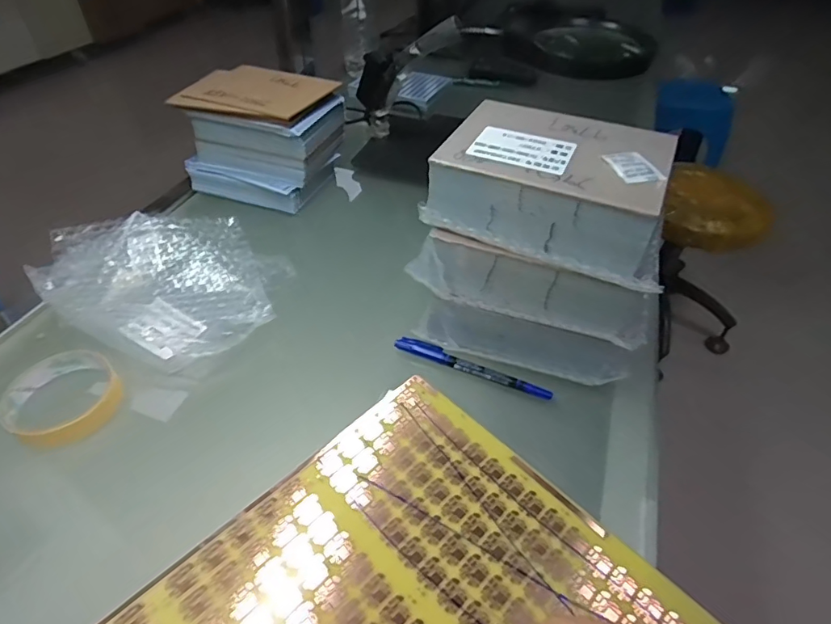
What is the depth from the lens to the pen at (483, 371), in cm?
42.6
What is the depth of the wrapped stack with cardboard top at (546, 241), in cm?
36.3
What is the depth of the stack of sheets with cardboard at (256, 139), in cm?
62.7
